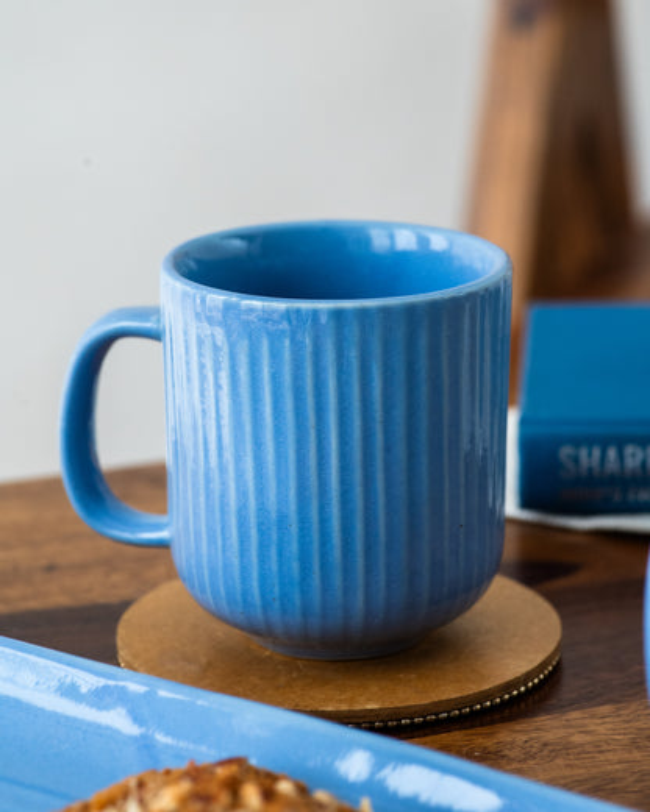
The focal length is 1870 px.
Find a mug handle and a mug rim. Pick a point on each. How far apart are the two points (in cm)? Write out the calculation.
Mug handle: pixel (83, 433), depth ~ 47.8 cm
Mug rim: pixel (330, 303), depth ~ 42.0 cm
Gap in the image plane ~ 7.0 cm
Depth gap = 47.8 - 42.0 = 5.8 cm
Straight-line distance = sqrt(gap in the image plane**2 + depth gap**2) = sqrt(7.0**2 + 5.8**2) = 9.1 cm
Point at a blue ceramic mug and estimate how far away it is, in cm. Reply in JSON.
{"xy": [321, 428], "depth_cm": 42.9}
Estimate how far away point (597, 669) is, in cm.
47.2
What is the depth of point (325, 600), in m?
0.439
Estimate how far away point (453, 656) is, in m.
0.465
